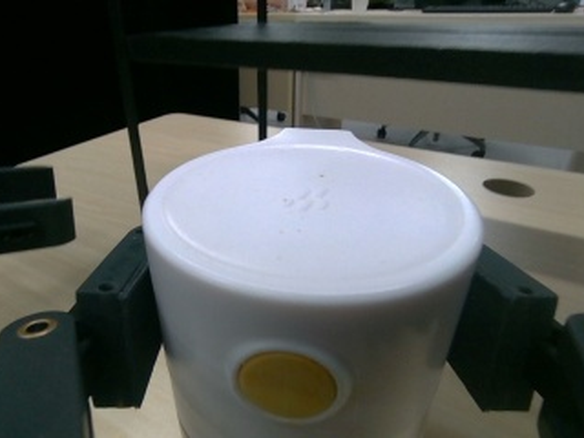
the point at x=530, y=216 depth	27.3 centimetres.
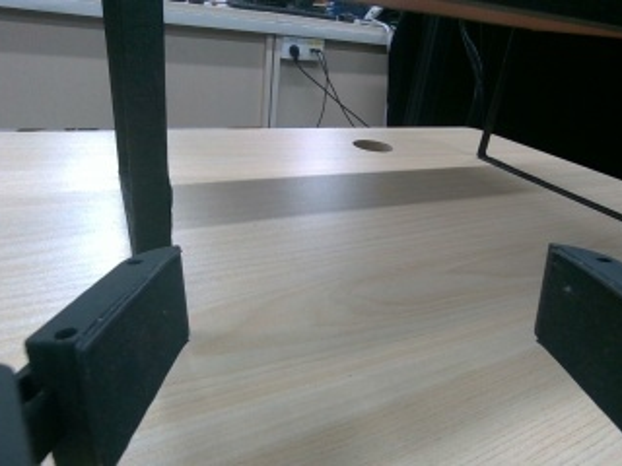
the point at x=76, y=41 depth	126.5 centimetres.
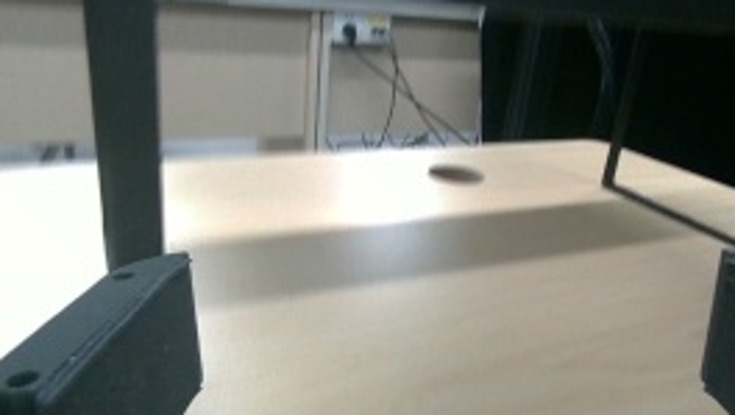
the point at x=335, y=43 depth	142.0 centimetres.
